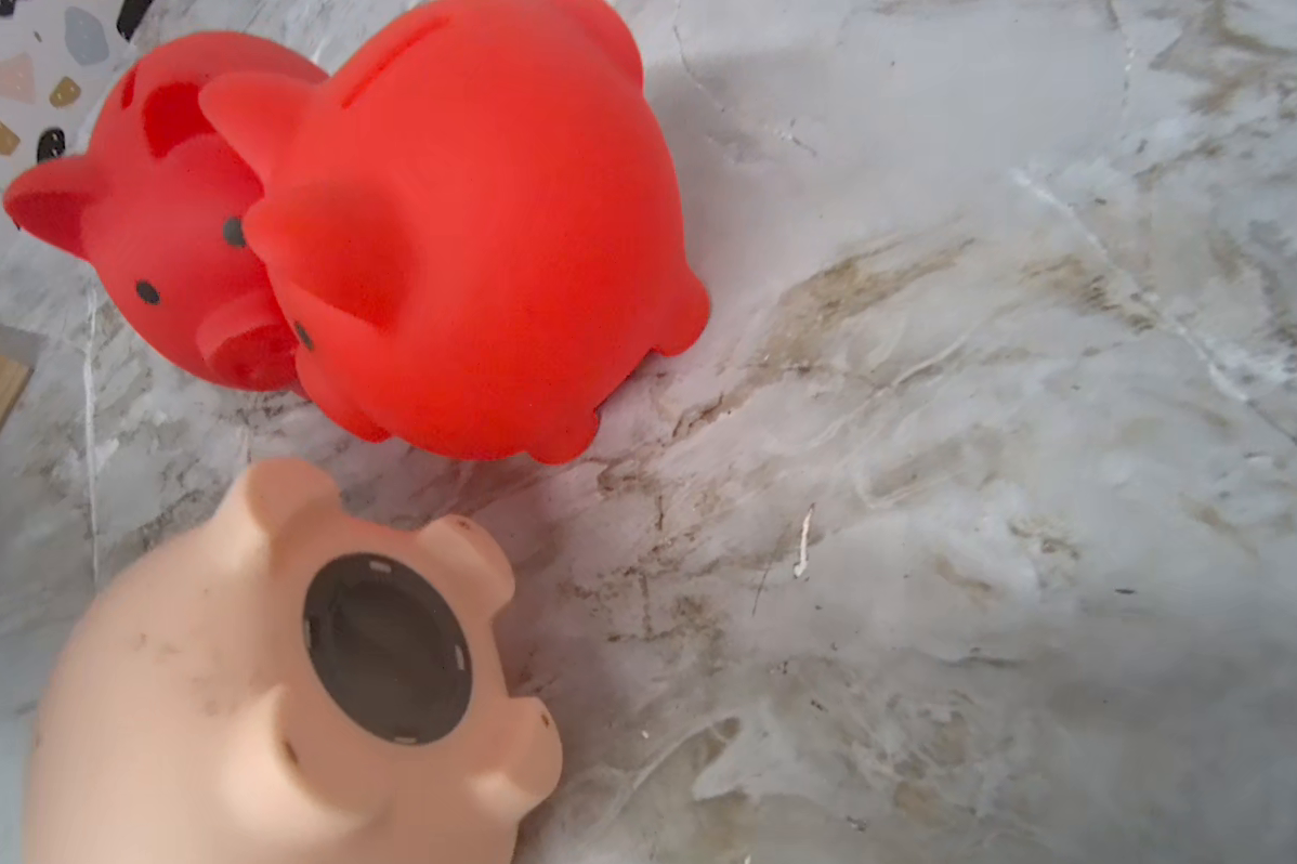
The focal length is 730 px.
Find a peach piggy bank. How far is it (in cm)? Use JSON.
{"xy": [292, 753], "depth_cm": 12.6}
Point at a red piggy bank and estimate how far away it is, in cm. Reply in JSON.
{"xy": [466, 230], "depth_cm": 16.6}
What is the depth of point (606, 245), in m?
0.182
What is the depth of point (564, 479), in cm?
23.8
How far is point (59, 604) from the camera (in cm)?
33.4
